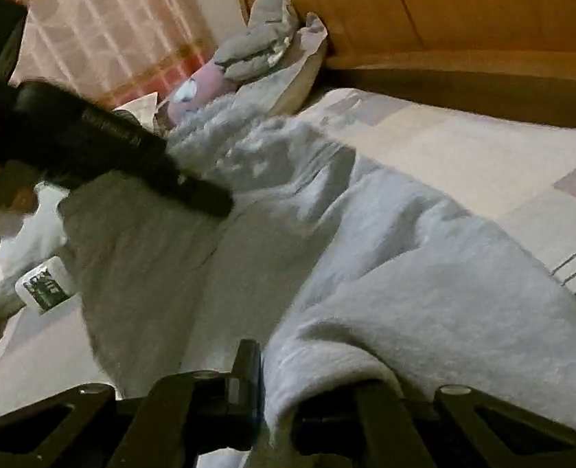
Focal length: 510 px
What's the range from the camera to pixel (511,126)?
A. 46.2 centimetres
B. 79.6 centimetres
A. 46.2 centimetres
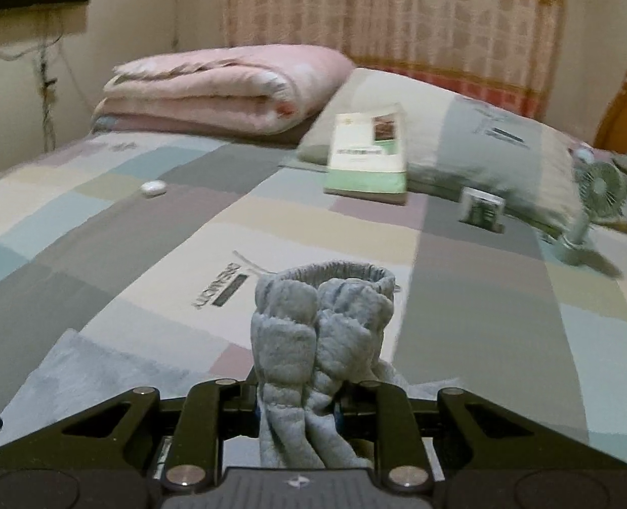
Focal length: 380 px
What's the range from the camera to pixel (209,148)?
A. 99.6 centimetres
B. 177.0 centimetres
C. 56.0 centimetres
A. 99.6 centimetres
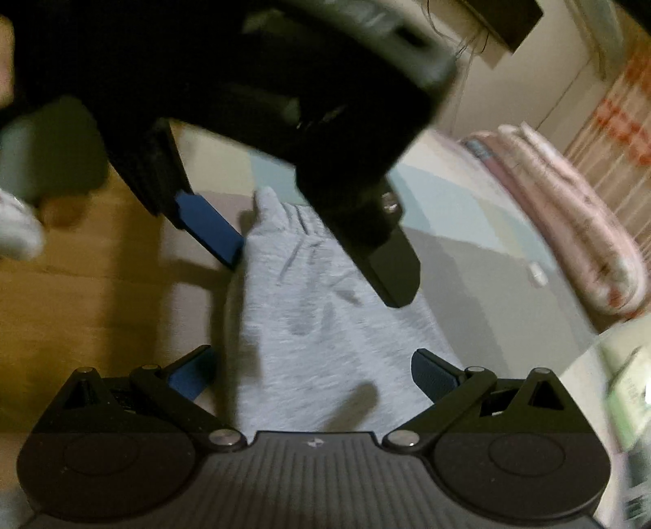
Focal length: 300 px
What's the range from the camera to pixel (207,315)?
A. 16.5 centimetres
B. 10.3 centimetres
A. 16.5 centimetres
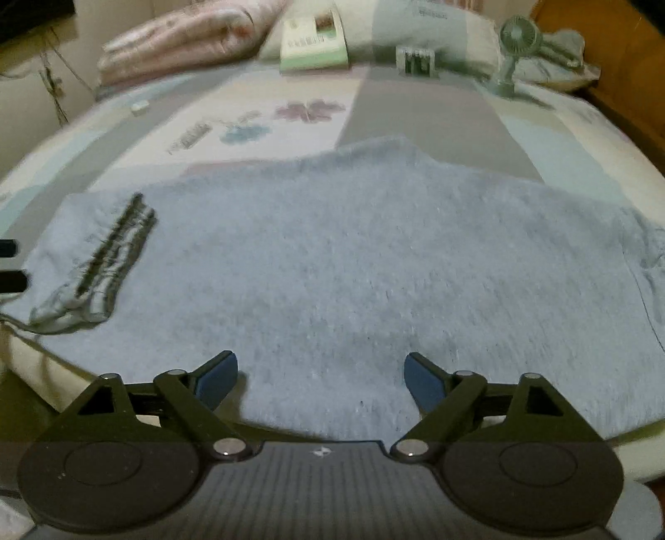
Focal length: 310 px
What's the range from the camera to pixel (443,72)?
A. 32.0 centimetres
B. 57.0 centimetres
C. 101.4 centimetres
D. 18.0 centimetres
B. 57.0 centimetres
